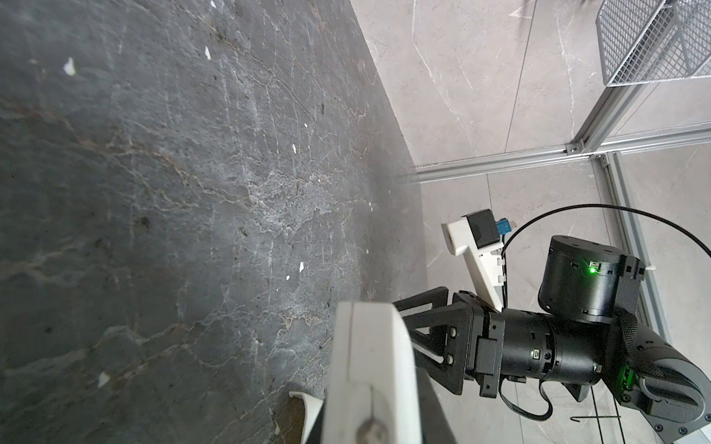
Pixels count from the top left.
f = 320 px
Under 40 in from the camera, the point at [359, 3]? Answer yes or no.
yes

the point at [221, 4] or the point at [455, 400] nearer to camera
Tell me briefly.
Closer: the point at [221, 4]

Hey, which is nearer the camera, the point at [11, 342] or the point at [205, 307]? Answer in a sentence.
It looks like the point at [11, 342] is nearer.

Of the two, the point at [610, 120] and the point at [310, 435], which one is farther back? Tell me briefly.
Looks like the point at [610, 120].

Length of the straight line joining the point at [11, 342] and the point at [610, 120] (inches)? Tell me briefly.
Just about 32.3 in.

